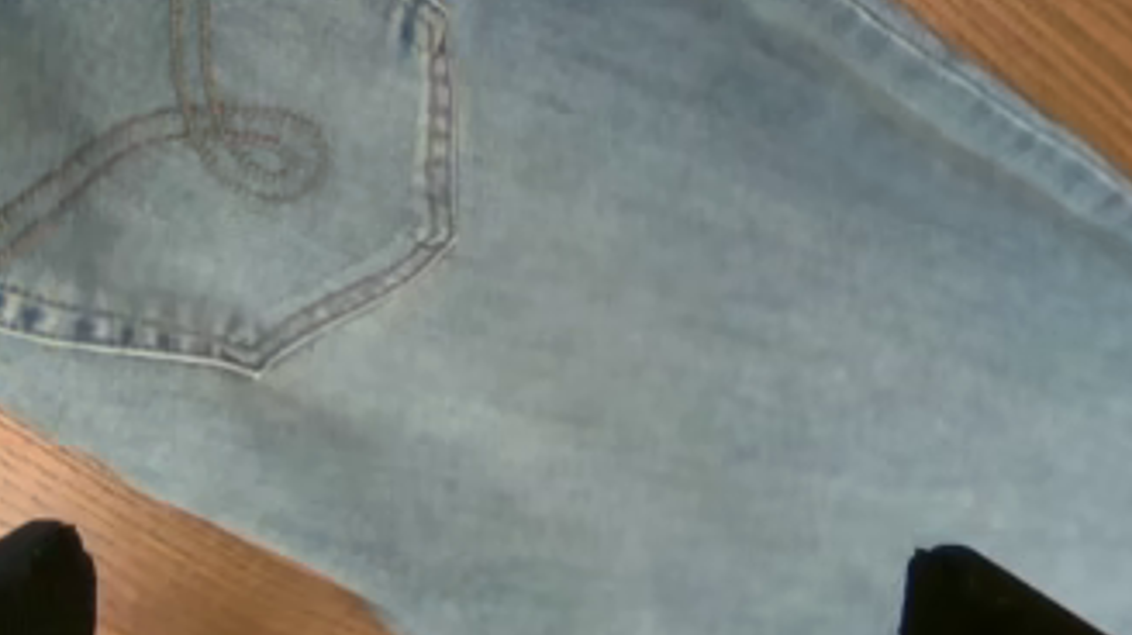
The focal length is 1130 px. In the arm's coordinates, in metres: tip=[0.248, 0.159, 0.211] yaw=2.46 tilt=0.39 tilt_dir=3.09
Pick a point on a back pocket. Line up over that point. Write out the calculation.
Back pocket: at (129, 163)
Going straight down, the gripper lands at: (235, 130)
Gap right in the picture ~ -0.027 m
Gap up in the picture ~ -0.008 m
Picture right, in the arm's axes = (cos(yaw), sin(yaw)) = (cos(2.46), sin(2.46)) = (-0.777, 0.630)
Picture up, in the arm's axes = (-sin(yaw), cos(yaw)) = (-0.630, -0.777)
Move = gap right * picture right + gap up * picture up = -0.027 * (-0.777, 0.630) + (-0.008) * (-0.630, -0.777) = (0.026, -0.011) m
Goal = tip + move = (0.248, 0.159) + (0.026, -0.011) = (0.274, 0.148) m
Distance to move = sqrt(0.026**2 + (-0.011)**2) = 0.028 m
Lined up before the move (within 0.02 m)? 0.028 >= 0.02, so no
